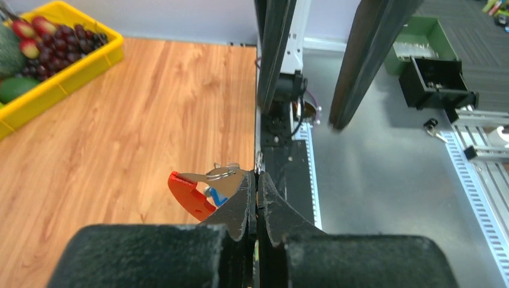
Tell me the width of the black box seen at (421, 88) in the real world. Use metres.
~0.162 m
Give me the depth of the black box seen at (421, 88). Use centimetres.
~62.5 cm
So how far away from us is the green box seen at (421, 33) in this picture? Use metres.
~0.834 m
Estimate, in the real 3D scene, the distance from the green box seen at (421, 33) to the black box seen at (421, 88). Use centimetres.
~33.6 cm
